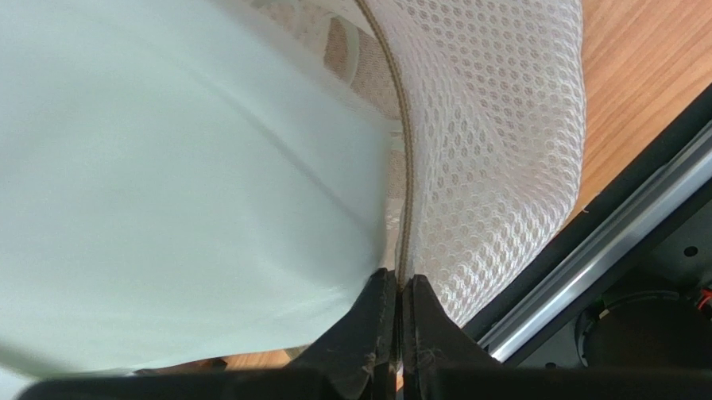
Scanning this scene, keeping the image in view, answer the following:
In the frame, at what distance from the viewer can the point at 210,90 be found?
0.707 ft

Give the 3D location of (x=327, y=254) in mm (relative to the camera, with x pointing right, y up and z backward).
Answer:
(-11, -24, -222)

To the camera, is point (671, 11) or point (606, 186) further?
point (606, 186)

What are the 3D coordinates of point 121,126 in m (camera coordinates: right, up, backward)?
(-0.100, 0.031, -0.232)

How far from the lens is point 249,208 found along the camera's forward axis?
23.0 centimetres

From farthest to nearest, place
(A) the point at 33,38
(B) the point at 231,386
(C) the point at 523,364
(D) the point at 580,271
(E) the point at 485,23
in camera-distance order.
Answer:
1. (C) the point at 523,364
2. (D) the point at 580,271
3. (A) the point at 33,38
4. (E) the point at 485,23
5. (B) the point at 231,386

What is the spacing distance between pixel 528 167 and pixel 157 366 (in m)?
0.219

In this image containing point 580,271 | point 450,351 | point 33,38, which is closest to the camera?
point 450,351

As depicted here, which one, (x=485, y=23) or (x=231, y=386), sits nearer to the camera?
(x=231, y=386)

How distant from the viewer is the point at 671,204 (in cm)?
22.6

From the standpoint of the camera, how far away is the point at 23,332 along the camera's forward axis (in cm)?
28.7

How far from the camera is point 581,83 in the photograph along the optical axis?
0.632 ft

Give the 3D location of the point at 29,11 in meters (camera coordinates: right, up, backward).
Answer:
(-0.127, 0.074, -0.215)

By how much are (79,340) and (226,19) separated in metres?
0.191

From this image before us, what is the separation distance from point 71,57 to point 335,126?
11.2cm

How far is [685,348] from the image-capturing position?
19.9 centimetres

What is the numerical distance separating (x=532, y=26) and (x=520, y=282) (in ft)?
0.468

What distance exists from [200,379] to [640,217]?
0.807 ft

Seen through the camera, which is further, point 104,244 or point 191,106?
point 104,244

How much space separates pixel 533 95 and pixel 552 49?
19 millimetres

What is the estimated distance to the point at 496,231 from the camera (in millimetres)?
159

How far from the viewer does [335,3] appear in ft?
0.681

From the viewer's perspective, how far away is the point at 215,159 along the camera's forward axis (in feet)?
0.746
